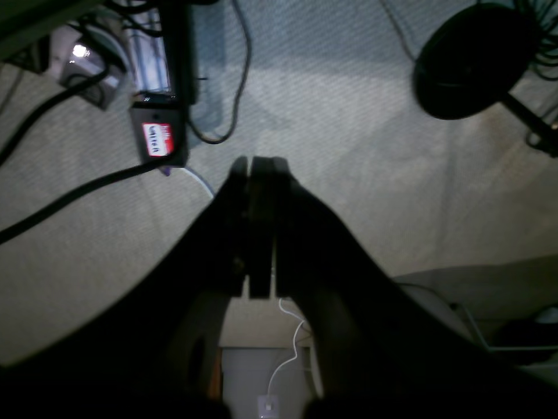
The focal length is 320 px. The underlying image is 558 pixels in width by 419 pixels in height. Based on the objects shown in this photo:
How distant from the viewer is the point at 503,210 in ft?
2.94

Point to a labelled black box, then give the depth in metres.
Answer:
[158, 139], 0.591 metres

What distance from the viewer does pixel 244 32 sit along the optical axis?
522 millimetres

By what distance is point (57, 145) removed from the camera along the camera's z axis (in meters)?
0.64

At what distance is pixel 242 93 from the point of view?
594 millimetres

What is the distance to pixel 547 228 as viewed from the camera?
973mm

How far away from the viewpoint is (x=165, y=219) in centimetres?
80.7

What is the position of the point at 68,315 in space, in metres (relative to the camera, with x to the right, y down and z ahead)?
(-0.721, 0.361, 1.055)

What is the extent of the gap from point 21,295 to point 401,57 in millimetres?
1232

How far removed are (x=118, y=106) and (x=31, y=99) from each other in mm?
155

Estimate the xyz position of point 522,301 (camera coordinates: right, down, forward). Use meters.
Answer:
(0.953, 0.362, 1.281)

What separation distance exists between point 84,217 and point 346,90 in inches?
26.95

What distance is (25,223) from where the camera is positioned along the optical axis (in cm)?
76.8

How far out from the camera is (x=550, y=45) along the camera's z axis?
575 millimetres

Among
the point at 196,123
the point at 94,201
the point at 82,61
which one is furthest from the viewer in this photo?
the point at 94,201

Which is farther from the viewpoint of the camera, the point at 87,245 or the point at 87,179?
the point at 87,245

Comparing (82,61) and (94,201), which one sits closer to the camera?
(82,61)

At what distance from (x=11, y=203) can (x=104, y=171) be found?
26.3 centimetres
